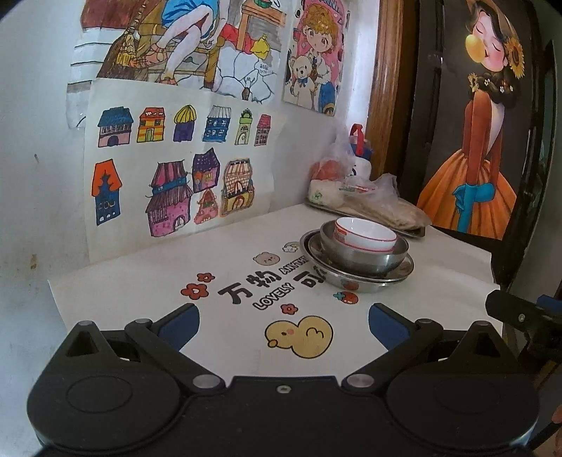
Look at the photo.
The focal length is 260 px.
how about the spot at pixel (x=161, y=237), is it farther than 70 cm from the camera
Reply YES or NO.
NO
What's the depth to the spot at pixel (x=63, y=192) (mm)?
The spot at pixel (x=63, y=192) lies at roughly 221 mm from the camera.
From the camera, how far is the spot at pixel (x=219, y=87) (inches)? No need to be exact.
The camera sees the spot at pixel (x=219, y=87) at a depth of 14 in.
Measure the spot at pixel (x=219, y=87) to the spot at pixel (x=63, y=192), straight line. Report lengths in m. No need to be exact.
The actual distance between the spot at pixel (x=219, y=87) and the spot at pixel (x=63, y=192) is close to 0.27 m.
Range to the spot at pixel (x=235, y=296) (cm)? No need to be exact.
The camera is separated from the spot at pixel (x=235, y=296) by 29 cm.
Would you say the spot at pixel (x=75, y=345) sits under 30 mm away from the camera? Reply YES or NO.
NO
